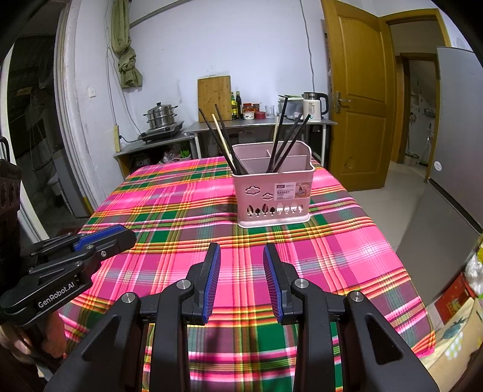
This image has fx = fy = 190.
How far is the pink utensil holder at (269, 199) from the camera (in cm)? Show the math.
Actual span ≈ 14.0 cm
Opposite edges: (234, 187), (312, 180)
Apparent span = √((312 - 234)² + (187 - 180)²) = 78 px
Distance = focal length × actual span / apparent span = 190 × 14.0 / 78 = 34.1 cm
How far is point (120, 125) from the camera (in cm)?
132.4
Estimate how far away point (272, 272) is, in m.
0.09
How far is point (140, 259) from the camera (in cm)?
30.9
